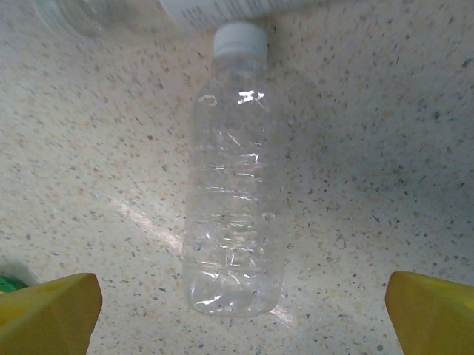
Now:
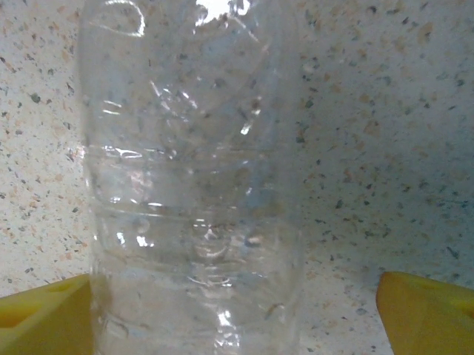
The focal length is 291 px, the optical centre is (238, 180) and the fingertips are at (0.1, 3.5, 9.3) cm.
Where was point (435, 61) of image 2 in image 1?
[351, 118]
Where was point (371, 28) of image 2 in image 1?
[319, 103]
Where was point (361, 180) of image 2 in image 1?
[321, 177]
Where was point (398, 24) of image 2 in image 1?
[331, 101]
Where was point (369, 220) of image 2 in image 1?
[327, 200]
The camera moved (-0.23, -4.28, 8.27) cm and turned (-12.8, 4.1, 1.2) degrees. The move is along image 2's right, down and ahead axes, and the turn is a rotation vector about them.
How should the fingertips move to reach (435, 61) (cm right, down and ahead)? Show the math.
In image 1: (351, 118)
Lens distortion: small
Corrected for the turn = (351, 118) rotated by (12.8, -4.1, -1.2) degrees = (333, 46)
Disparity in x = 333 - 435 = -102 px
Pixels from centre = 333 - 238 = 95 px
Depth = (focal length * move right - pixels from centre * move ahead) / disparity = (291 * (-0.23) - 95 * 8.27) / (-102) = (-66.93 - 785.65) / (-102) = -852.58 / (-102) = 8.4 cm
Right of the camera = (x - centre x) * depth / focal length = (435 - 238) * 8.4 / 291 = 5.7 cm
Down from the camera = (y - centre y) * depth / focal length = (61 - 180) * 8.4 / 291 = -3.4 cm
From the fingertips = (right, down, depth) - fingertips = (5.7, -3.4, 8.4) - (0.1, 3.5, 9.3) = (5.6, -6.9, -0.9) cm
Would closing now pinch that exact spot? no
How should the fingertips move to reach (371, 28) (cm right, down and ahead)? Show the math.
In image 1: (319, 103)
Lens distortion: small
Corrected for the turn = (319, 103) rotated by (12.8, -4.1, -1.2) degrees = (301, 28)
Disparity in x = 301 - 371 = -70 px
Pixels from centre = 301 - 238 = 63 px
Depth = (focal length * move right - pixels from centre * move ahead) / disparity = (291 * (-0.23) - 63 * 8.27) / (-70) = (-66.93 - 521.01) / (-70) = -587.94 / (-70) = 8.4 cm
Right of the camera = (x - centre x) * depth / focal length = (371 - 238) * 8.4 / 291 = 3.8 cm
Down from the camera = (y - centre y) * depth / focal length = (28 - 180) * 8.4 / 291 = -4.4 cm
From the fingertips = (right, down, depth) - fingertips = (3.8, -4.4, 8.4) - (0.1, 3.5, 9.3) = (3.7, -7.9, -0.9) cm
Would closing now pinch that exact spot? no
